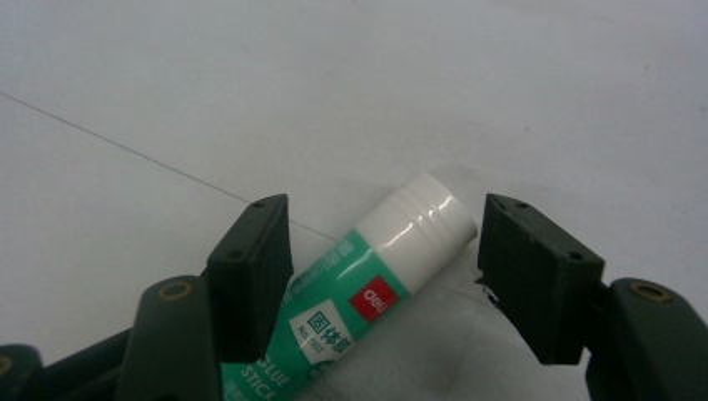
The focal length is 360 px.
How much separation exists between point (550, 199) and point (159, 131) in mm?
141

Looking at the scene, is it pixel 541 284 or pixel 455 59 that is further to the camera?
pixel 455 59

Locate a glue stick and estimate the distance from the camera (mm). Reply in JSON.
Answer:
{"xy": [368, 293], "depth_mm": 93}

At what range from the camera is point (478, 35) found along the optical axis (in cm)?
13.2

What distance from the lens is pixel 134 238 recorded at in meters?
0.13

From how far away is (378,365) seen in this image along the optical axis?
11.2 cm

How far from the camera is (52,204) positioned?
0.445 feet

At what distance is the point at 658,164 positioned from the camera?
0.12 metres

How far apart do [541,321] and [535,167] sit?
6.5 centimetres

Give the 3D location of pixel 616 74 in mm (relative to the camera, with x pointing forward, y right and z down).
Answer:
(124, 91, -43)

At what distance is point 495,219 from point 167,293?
0.07 meters

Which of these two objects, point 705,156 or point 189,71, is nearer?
point 705,156

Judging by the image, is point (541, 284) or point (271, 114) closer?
point (541, 284)

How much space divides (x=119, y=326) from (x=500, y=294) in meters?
0.12

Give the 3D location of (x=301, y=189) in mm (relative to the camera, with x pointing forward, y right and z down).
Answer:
(126, -18, -4)

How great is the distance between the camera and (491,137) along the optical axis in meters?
0.12

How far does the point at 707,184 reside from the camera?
114mm

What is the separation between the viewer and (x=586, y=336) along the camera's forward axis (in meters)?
0.07
